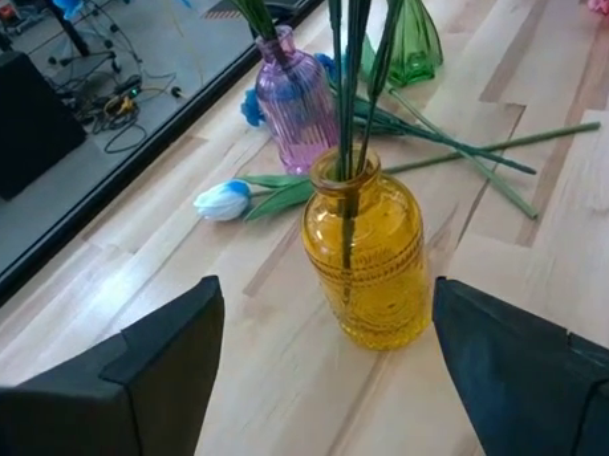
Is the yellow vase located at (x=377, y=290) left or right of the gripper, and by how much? 3.4 cm to the right
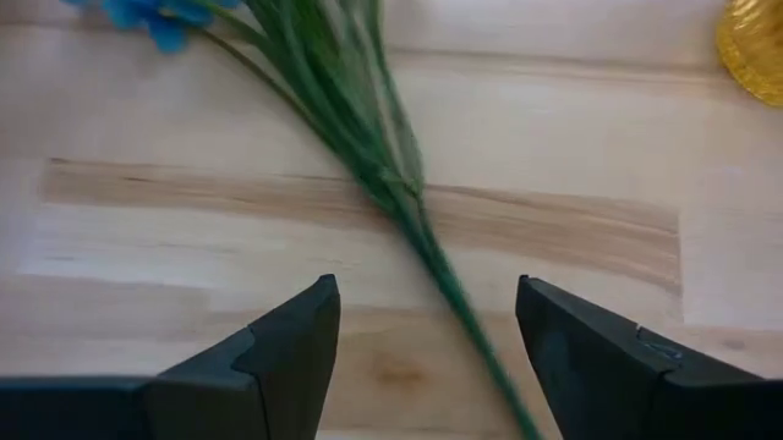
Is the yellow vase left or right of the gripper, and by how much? 11.8 cm to the right
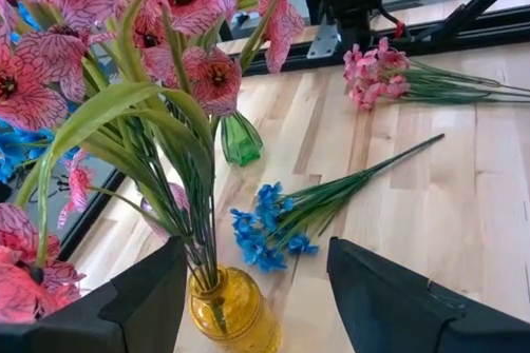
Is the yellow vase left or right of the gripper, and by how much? 0.8 cm to the left
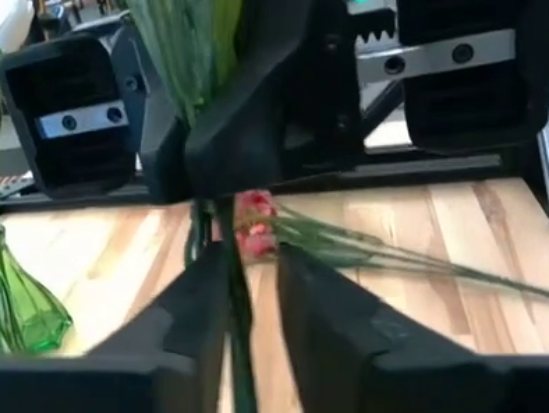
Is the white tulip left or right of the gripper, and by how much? 16.6 cm to the left
